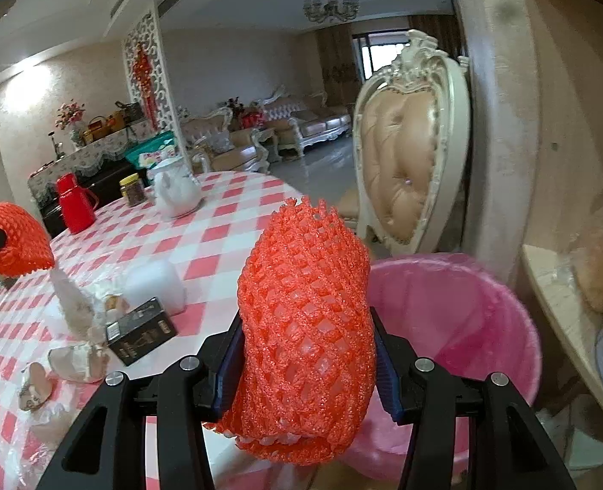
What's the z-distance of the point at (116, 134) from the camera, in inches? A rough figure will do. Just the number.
83
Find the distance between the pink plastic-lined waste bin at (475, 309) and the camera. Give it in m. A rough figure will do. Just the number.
0.26
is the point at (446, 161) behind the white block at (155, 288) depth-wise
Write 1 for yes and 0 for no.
1
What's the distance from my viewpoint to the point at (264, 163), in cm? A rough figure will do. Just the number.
332
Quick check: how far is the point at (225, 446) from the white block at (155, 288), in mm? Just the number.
200
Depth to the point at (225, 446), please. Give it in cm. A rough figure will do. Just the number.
16
